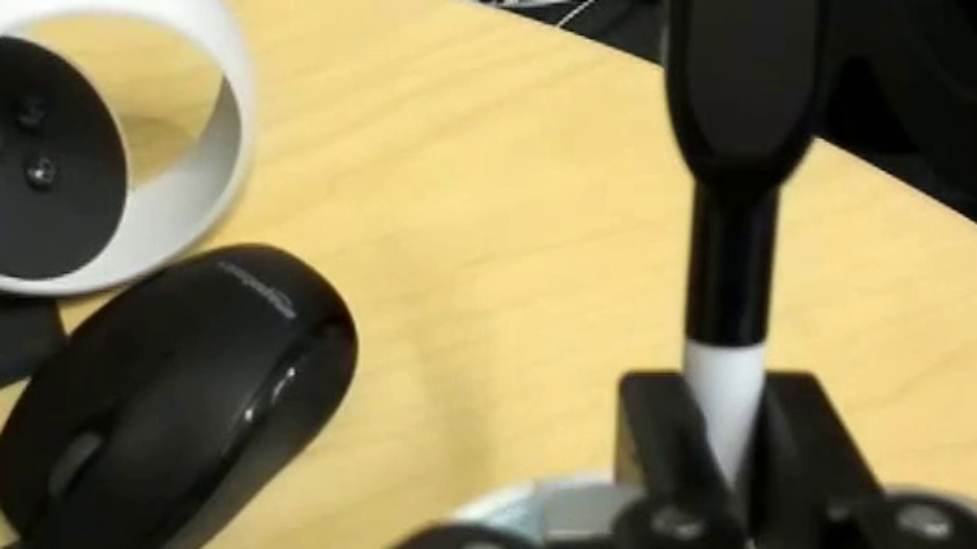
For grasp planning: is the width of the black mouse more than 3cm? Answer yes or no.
Yes.
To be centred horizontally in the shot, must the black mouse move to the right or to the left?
Right.
